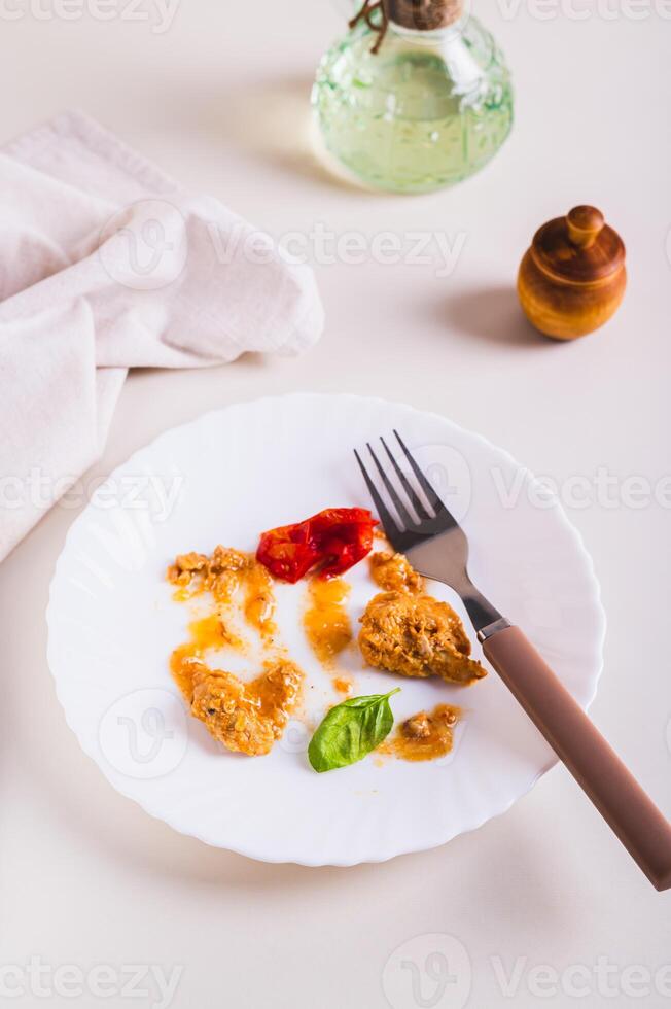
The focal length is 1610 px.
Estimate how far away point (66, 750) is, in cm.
65.3
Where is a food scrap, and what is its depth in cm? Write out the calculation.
Pixel: (414, 628)
Edges: (371, 559), (462, 684)
Apparent size = √((462 - 371)² + (684 - 559)²) = 155 px
Real size ≈ 6.2 cm
Distance from the camera = focal length × real size / apparent size = 1610 × 6.2 / 155 = 64.4 cm
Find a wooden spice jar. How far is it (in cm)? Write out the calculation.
Pixel: (572, 275)
Edges: (553, 337), (594, 207)
Apparent size = √((594 - 553)² + (337 - 207)²) = 136 px
Real size ≈ 6.3 cm
Distance from the camera = focal length × real size / apparent size = 1610 × 6.3 / 136 = 74.6 cm
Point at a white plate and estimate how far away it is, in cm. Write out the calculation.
Pixel: (233, 511)
Edges: (47, 618), (599, 638)
Apparent size = √((599 - 47)² + (638 - 618)²) = 552 px
Real size ≈ 22.6 cm
Distance from the camera = focal length × real size / apparent size = 1610 × 22.6 / 552 = 65.9 cm
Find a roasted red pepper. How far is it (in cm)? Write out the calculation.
Pixel: (318, 544)
Edges: (258, 560), (377, 524)
Apparent size = √((377 - 258)² + (560 - 524)²) = 124 px
Real size ≈ 5.2 cm
Distance from the camera = focal length × real size / apparent size = 1610 × 5.2 / 124 = 67.5 cm
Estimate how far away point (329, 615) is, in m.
0.67
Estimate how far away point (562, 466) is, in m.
0.74
